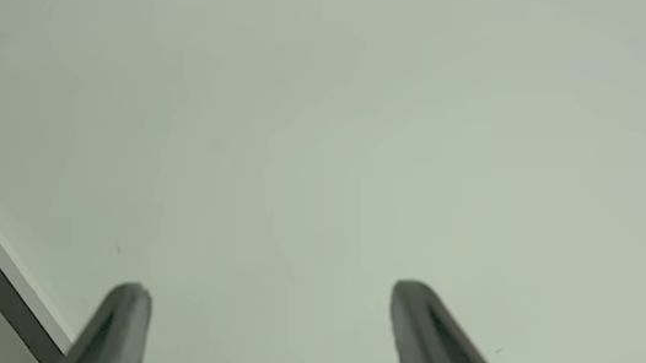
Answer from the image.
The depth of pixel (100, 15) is 61 cm.
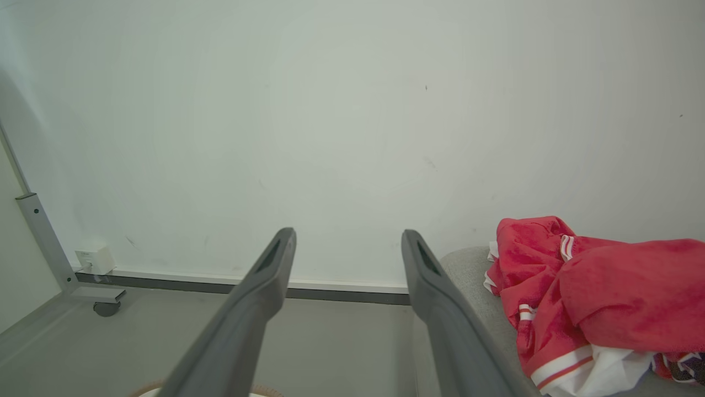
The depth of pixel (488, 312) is 31 cm.
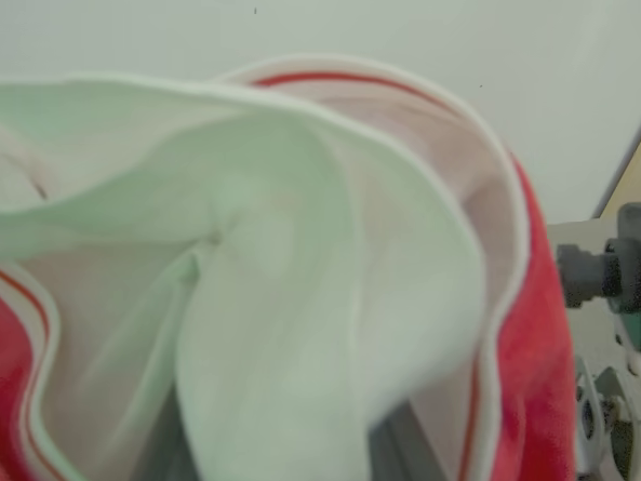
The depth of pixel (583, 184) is 158 cm.
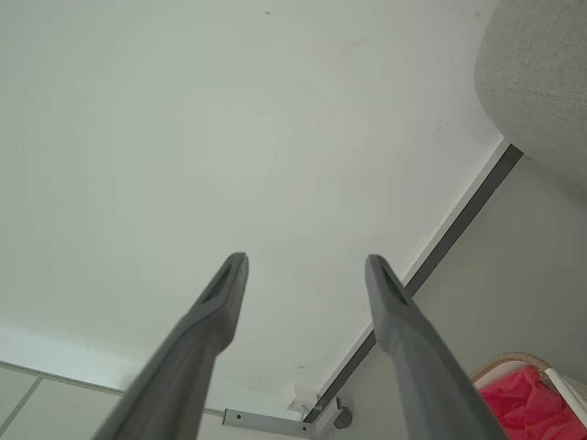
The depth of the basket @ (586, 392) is 29 cm.
